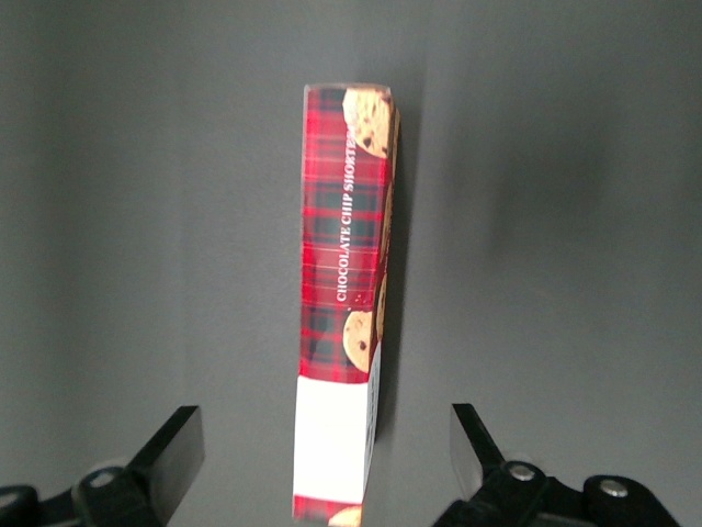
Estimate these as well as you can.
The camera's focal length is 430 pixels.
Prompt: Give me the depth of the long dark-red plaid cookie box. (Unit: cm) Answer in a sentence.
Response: The distance from the camera to the long dark-red plaid cookie box is 21.8 cm.

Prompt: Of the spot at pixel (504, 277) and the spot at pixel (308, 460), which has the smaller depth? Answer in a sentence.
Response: When the spot at pixel (504, 277) and the spot at pixel (308, 460) are compared by distance to the camera, the closer is the spot at pixel (308, 460).

